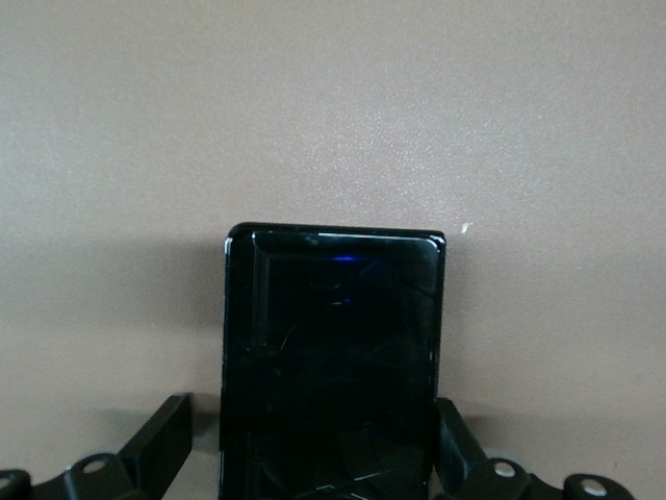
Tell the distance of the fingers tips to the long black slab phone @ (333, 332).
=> About 56 millimetres.
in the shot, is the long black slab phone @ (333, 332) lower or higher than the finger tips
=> Higher.
